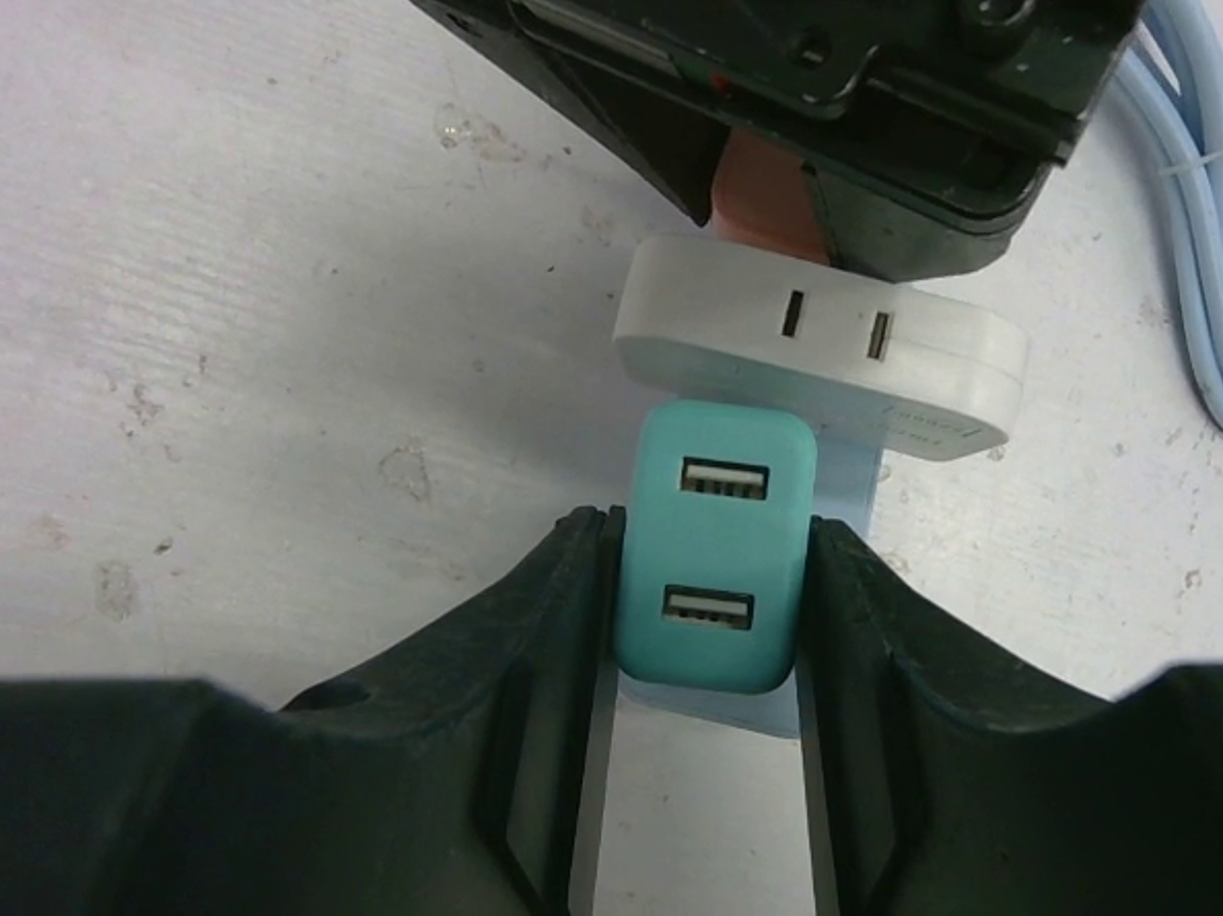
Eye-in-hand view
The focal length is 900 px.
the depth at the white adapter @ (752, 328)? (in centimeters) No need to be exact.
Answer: The depth is 14 centimeters.
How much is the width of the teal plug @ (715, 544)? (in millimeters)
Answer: Best guess: 26 millimeters.
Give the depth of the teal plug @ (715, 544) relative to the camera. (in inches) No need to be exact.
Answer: Depth: 5 inches.
